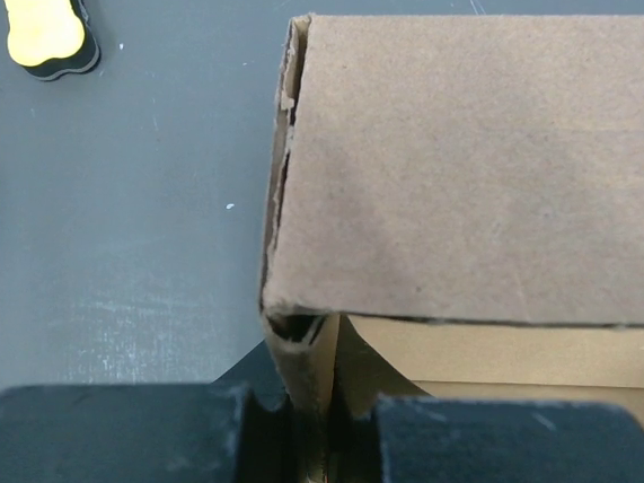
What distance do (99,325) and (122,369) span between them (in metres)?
0.025

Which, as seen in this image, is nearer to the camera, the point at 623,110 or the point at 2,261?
the point at 623,110

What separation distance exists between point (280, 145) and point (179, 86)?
0.614 ft

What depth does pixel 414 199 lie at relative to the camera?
0.067 meters

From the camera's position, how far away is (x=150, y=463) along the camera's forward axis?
1.19 inches

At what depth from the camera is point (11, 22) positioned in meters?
0.216

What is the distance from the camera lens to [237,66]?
238mm

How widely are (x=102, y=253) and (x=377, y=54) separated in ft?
0.628

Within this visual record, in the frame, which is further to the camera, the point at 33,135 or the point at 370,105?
the point at 33,135

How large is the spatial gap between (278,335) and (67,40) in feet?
0.745

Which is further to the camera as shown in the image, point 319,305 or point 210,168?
point 210,168

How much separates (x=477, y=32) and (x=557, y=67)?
0.052ft

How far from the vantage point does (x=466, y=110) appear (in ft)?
0.246

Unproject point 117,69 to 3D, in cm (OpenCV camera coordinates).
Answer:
(-11.0, -9.2, 23.5)

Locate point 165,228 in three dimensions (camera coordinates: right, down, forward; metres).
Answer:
(-0.081, -0.007, 0.226)

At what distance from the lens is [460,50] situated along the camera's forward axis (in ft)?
0.268

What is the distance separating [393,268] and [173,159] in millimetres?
195

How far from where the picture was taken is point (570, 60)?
79 millimetres

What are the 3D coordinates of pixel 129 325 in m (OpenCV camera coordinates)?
(-0.097, 0.042, 0.219)

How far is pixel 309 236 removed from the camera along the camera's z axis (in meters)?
0.065

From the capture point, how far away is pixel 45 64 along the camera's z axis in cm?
21.9
